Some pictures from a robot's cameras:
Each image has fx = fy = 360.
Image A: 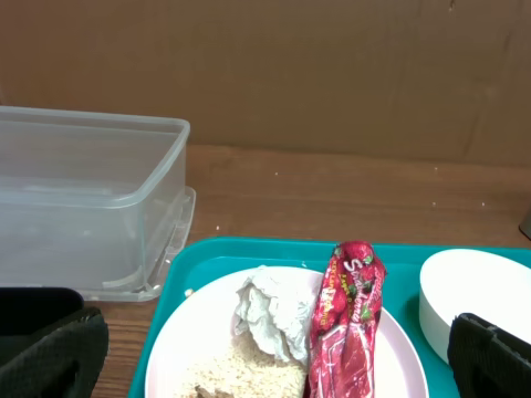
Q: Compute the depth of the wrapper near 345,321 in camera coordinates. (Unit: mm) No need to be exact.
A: 248 mm
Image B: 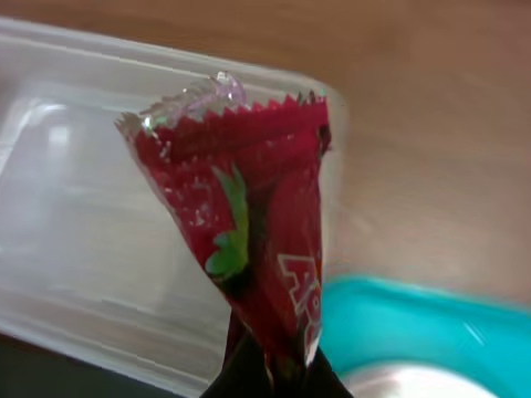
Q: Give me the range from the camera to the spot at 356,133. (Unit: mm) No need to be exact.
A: 304 mm
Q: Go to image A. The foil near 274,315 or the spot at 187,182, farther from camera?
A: the spot at 187,182
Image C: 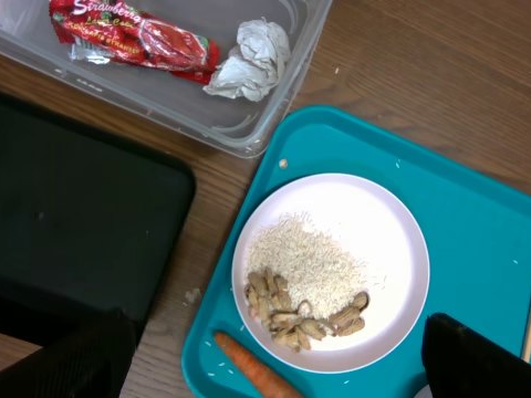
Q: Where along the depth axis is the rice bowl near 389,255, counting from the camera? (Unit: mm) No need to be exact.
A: 348 mm
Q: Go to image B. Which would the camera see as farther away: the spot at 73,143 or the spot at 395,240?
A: the spot at 73,143
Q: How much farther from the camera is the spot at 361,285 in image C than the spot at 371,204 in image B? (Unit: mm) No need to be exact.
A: 59 mm
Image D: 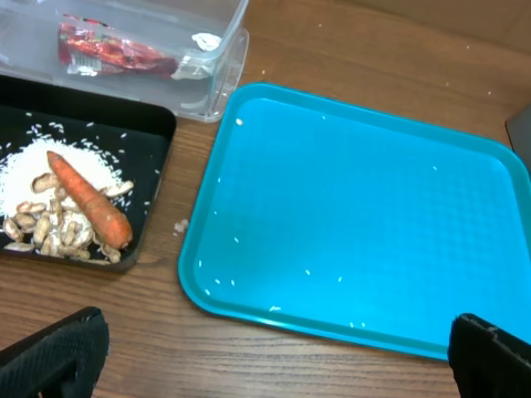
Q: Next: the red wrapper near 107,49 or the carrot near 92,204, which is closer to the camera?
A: the carrot
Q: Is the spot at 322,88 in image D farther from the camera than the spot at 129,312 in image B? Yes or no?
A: yes
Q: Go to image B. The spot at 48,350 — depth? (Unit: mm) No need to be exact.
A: 300 mm
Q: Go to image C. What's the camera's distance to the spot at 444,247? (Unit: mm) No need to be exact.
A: 356 mm
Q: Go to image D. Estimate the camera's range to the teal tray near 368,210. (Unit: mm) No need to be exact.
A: 416 mm
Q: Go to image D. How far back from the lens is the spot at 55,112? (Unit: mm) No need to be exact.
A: 413 mm
